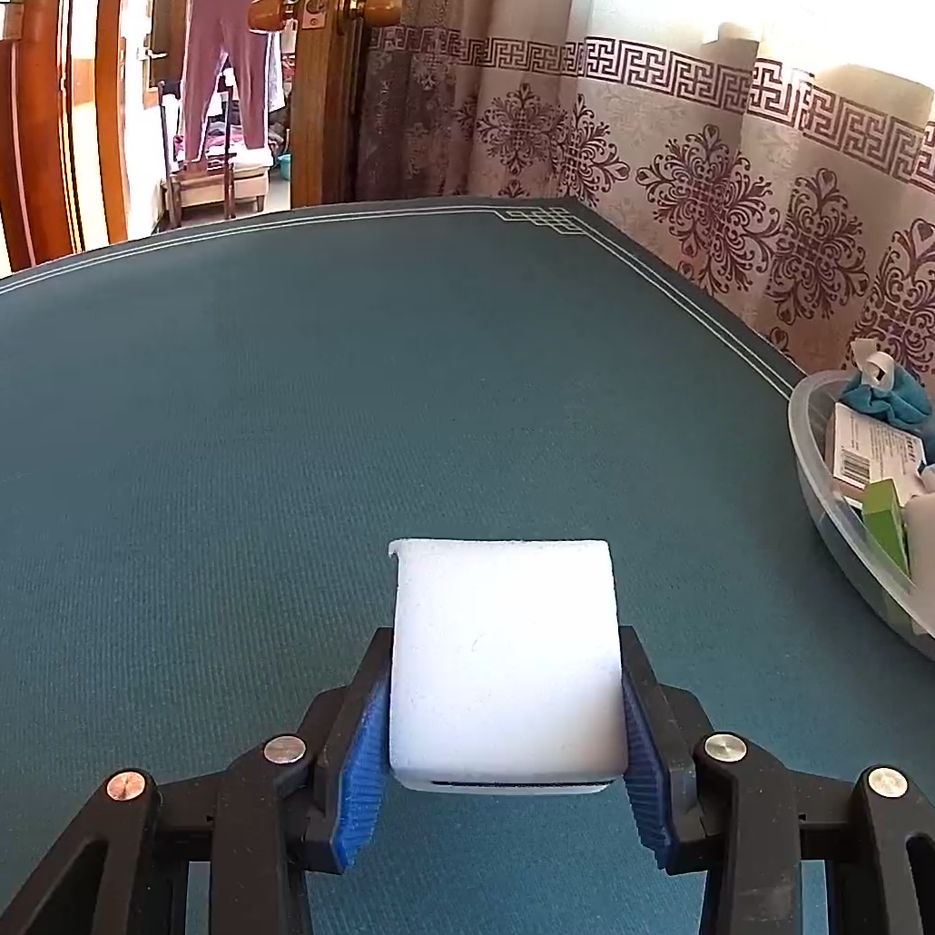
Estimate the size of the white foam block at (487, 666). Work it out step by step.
True size: about 4.3 cm
Opposite edges: (392, 666), (620, 667)
Size in pixels = sqrt((620 - 392)^2 + (667 - 666)^2) = 228 px
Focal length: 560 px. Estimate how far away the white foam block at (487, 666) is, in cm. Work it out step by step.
Depth = focal length * true size / size in pixels = 560 * 4.3 / 228 = 10.6 cm
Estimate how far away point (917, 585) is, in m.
0.19
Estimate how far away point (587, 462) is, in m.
0.25
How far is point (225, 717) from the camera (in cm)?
14.5
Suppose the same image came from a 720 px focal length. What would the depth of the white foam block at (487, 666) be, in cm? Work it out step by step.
Depth = focal length * true size / size in pixels = 720 * 4.3 / 228 = 13.6 cm
